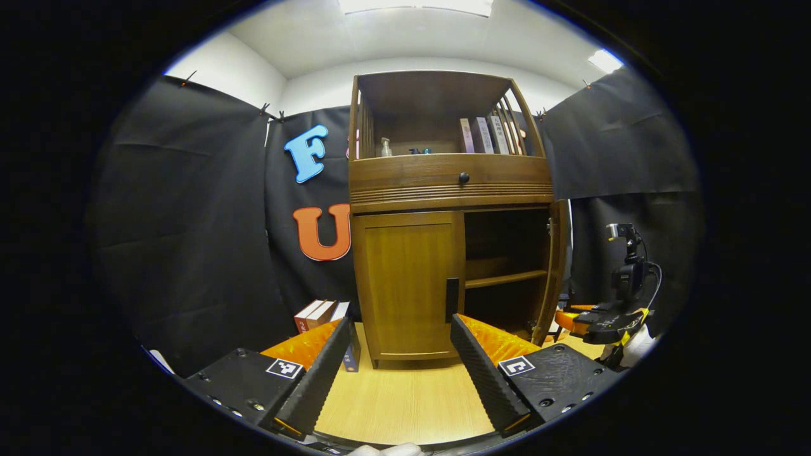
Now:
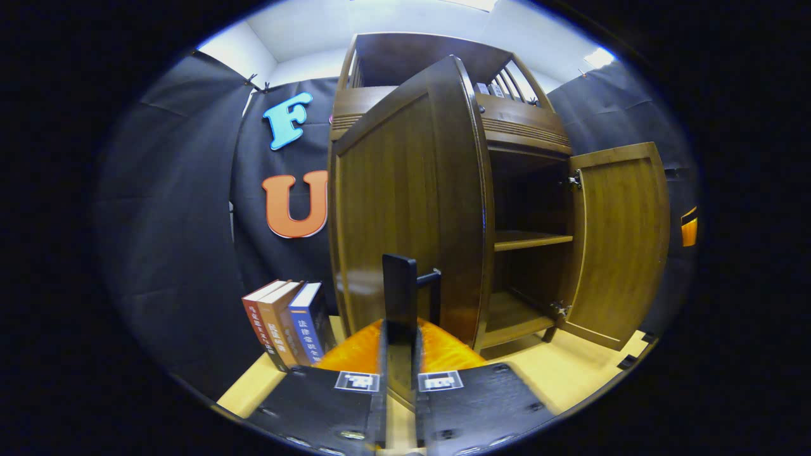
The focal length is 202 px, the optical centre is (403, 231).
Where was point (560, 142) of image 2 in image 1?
[541, 191]
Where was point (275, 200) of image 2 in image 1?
[306, 229]
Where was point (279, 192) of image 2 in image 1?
[308, 222]
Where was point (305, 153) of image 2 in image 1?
[328, 186]
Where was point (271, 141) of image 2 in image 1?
[296, 175]
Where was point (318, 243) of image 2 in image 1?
[345, 265]
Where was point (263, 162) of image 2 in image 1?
[291, 194]
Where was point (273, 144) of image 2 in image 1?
[298, 178]
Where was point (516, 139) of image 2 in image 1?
[495, 200]
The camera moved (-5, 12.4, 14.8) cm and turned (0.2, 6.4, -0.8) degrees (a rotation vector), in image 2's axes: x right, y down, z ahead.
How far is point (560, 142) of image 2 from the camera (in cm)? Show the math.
Same point in image 1: (541, 191)
Lens distortion: too large to triangulate
Estimated depth ≈ 32.3 cm
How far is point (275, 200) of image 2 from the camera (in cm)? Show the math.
Same point in image 1: (306, 229)
Lens distortion: too large to triangulate
Estimated depth ≈ 69.2 cm
